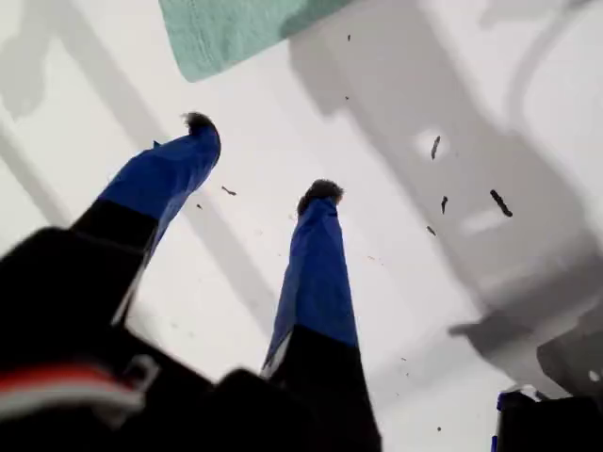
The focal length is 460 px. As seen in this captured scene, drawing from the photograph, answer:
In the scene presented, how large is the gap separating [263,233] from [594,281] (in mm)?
178

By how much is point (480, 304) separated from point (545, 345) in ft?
0.13

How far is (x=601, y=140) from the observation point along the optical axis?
0.612 feet

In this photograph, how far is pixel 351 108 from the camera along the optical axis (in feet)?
0.74

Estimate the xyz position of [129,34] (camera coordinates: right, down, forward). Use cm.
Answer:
(-9.4, -10.7, 25.8)

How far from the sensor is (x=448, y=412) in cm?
30.0

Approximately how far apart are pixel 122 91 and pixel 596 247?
26.8 cm

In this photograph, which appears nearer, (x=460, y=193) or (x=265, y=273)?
(x=460, y=193)

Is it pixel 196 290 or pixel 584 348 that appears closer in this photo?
pixel 584 348

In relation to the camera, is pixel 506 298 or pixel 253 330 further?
pixel 253 330

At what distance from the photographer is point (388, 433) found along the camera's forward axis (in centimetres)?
33.4

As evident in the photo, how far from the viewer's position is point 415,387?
301 millimetres

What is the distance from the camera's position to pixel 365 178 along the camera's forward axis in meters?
0.24

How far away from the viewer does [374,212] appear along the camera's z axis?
24.9 cm

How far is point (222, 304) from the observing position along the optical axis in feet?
1.13

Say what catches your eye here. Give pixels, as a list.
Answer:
- tshirt (231, 29)

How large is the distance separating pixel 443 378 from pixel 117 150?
0.26m

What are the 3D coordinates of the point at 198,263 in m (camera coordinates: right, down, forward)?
(-0.072, 0.027, 0.333)
